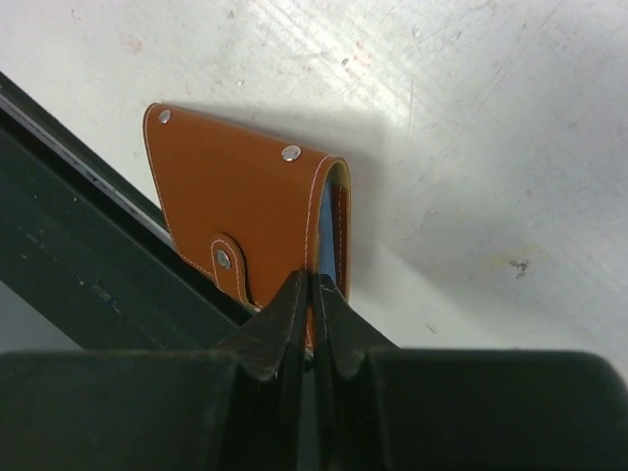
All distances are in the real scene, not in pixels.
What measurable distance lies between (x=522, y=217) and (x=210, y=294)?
0.168 metres

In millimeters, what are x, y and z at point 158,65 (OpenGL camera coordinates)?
(-68, 74, -183)

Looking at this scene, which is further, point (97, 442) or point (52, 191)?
point (52, 191)

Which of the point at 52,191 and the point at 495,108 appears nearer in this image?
the point at 495,108

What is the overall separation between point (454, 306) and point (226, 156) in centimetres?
11.4

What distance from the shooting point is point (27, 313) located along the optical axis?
1.084 ft

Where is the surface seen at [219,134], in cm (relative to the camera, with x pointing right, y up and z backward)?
(-3.6, 3.8, -15.9)

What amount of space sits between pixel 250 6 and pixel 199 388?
0.518 feet

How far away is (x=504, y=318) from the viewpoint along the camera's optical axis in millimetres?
176

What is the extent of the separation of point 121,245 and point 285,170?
15.3 cm

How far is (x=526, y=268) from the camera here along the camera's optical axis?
16.2 cm

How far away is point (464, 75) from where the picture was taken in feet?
0.456

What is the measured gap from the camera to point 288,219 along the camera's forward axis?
14.4cm

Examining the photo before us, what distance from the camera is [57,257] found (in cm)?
27.8

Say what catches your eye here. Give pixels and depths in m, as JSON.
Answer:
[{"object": "wallet", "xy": [240, 202], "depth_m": 0.158}, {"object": "dark rail", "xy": [74, 241], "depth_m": 0.263}]

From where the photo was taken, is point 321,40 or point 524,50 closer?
point 524,50

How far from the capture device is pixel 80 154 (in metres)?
0.230

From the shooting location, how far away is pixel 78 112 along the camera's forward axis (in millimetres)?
214
